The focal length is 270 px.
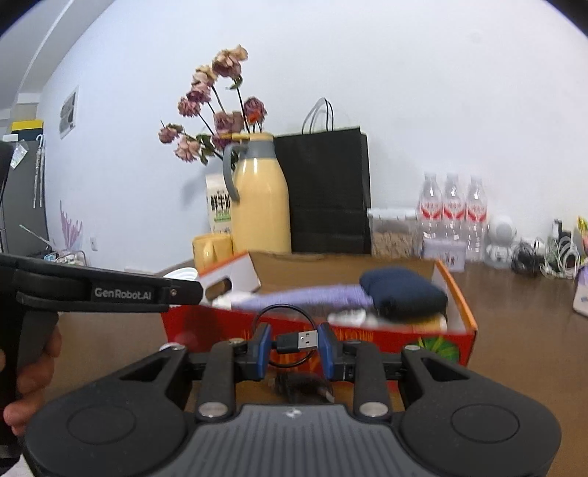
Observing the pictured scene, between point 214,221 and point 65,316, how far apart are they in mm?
462

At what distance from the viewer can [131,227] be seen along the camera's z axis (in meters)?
1.19

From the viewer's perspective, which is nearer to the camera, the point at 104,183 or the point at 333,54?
the point at 333,54

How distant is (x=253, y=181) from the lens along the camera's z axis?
0.57 m

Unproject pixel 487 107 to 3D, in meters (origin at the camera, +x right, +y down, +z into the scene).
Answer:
(0.524, -0.430, 0.513)

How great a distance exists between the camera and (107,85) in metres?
1.05

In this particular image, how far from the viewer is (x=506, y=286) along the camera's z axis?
440mm

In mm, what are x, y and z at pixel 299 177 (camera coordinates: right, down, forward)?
(12, -228, 685)

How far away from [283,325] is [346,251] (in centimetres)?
46.5

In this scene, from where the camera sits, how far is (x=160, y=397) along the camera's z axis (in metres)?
0.06

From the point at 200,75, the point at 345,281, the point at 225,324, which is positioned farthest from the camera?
the point at 200,75

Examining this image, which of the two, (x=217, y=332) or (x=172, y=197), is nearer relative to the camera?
(x=217, y=332)

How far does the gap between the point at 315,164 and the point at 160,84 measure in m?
0.88

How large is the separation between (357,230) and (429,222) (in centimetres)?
19.2

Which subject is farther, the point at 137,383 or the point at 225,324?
the point at 225,324

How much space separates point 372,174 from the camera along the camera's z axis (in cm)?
70.5

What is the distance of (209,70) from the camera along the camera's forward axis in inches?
22.62

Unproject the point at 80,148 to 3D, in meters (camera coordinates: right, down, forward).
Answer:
(-1.425, -0.777, 1.276)

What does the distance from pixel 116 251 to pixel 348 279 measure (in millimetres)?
1381

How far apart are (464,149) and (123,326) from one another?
2.813 feet

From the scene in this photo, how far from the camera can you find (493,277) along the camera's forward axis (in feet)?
1.62

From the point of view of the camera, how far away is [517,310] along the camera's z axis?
0.34 metres

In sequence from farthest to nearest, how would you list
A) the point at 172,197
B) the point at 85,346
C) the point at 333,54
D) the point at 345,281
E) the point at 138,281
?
the point at 172,197 → the point at 333,54 → the point at 345,281 → the point at 85,346 → the point at 138,281
